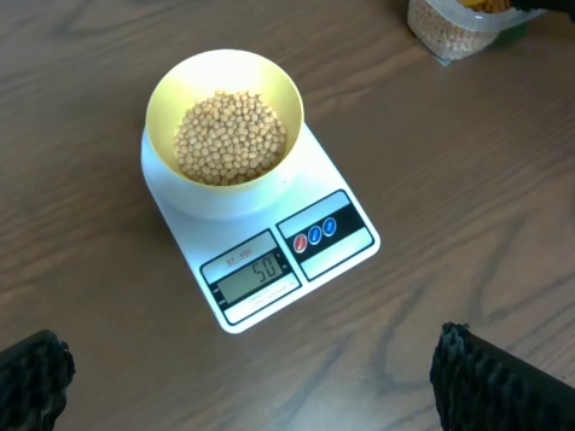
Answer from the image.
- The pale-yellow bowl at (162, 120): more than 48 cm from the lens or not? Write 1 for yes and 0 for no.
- 0
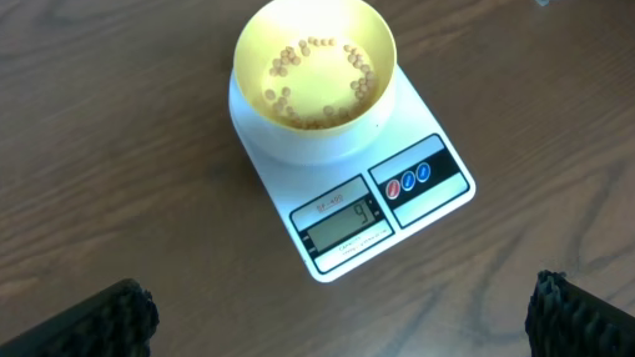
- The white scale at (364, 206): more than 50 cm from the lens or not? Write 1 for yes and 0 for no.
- 0
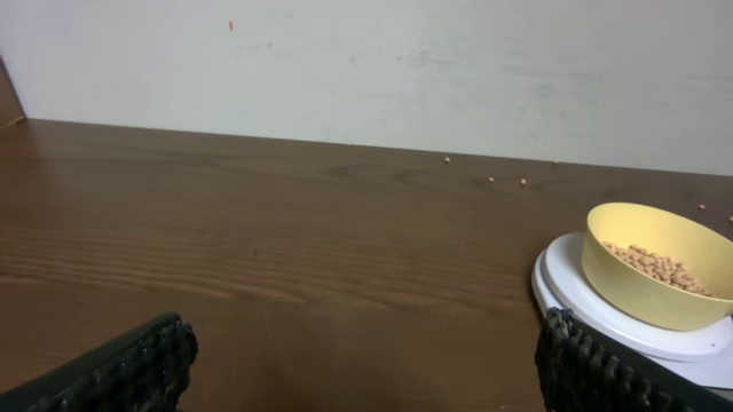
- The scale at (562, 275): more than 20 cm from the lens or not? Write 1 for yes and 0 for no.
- 1
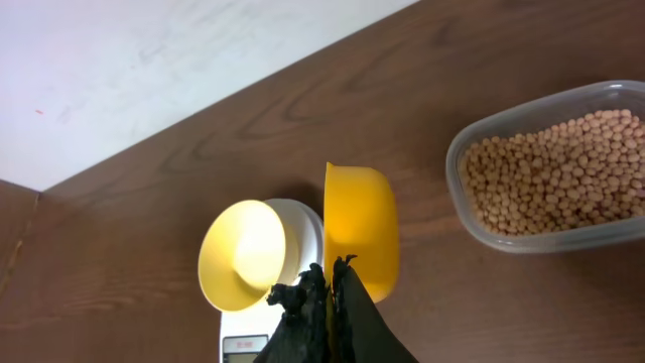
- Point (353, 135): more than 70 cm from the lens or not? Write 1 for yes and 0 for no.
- 0
